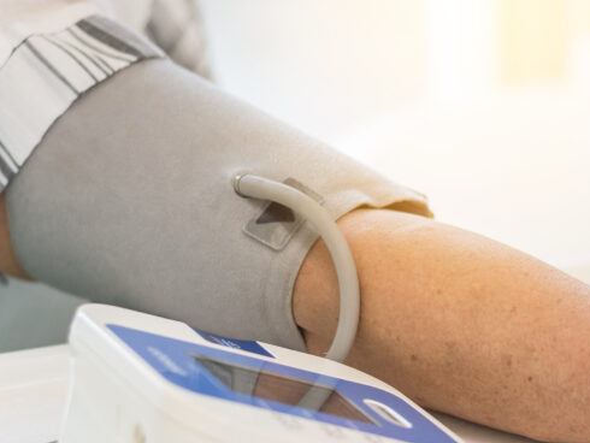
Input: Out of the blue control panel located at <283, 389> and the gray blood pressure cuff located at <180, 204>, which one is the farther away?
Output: the gray blood pressure cuff
